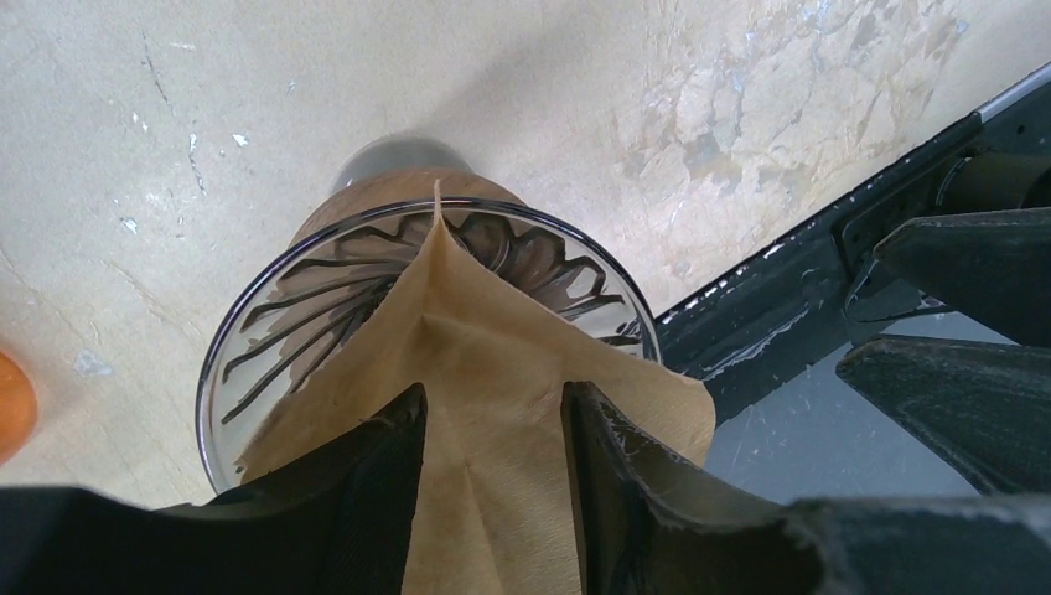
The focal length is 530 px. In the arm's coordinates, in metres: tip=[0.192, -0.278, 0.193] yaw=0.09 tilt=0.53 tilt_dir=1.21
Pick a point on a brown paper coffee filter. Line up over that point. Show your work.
Brown paper coffee filter: pixel (493, 464)
Where the gripper would land: (505, 392)
Gap right in the picture ≈ -0.004 m
Gap up in the picture ≈ -0.023 m
Picture right, in the arm's axes = (cos(yaw), sin(yaw)) = (cos(0.09), sin(0.09)) = (0.996, 0.090)
Picture up, in the arm's axes = (-sin(yaw), cos(yaw)) = (-0.090, 0.996)
Move = gap right × picture right + gap up × picture up = -0.004 × (0.996, 0.090) + (-0.023) × (-0.090, 0.996) = (-0.002, -0.023) m
New position = tip + move = (0.192, -0.278) + (-0.002, -0.023) = (0.190, -0.301) m
Length of the move = √((-0.002)² + (-0.023)²) = 0.023 m
Lined up to begin with (within 0.02 m)? 0.023 ≥ 0.02, so no
